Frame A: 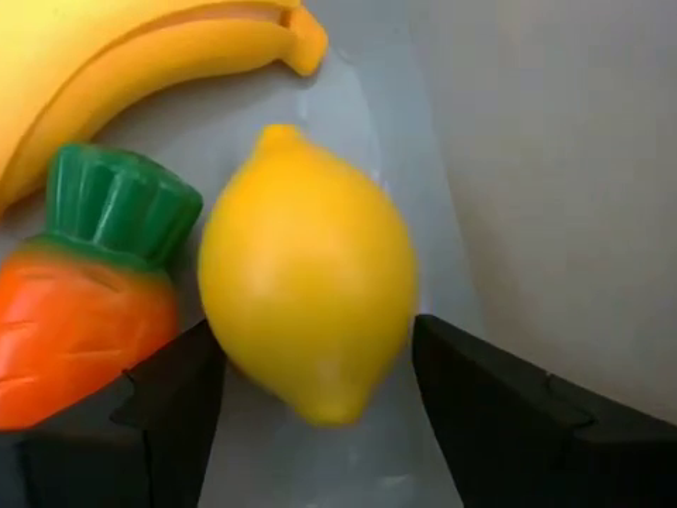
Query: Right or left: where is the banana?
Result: Left
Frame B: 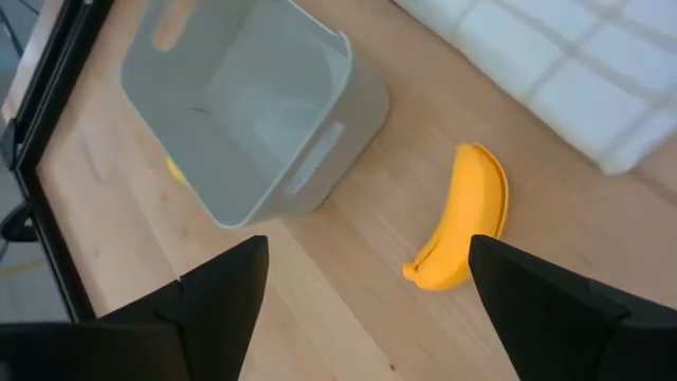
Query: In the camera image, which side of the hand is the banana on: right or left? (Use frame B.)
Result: Right
